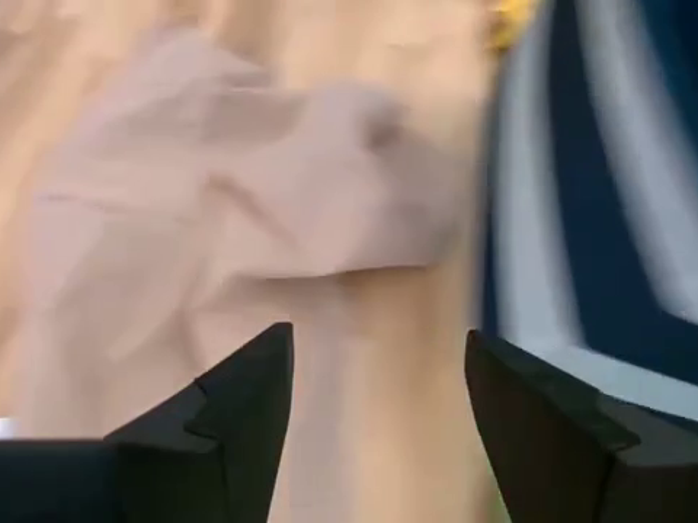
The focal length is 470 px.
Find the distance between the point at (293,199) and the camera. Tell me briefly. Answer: The camera depth at the point at (293,199) is 16.4 inches.
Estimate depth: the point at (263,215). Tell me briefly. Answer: The camera depth at the point at (263,215) is 15.9 inches.
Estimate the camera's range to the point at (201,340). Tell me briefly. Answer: The point at (201,340) sits 13.7 inches from the camera.
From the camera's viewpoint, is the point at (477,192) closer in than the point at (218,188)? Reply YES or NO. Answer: NO
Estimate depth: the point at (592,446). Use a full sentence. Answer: The camera sees the point at (592,446) at a depth of 2.5 inches.
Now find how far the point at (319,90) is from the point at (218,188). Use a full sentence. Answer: The distance from the point at (218,188) to the point at (319,90) is 5.9 inches.
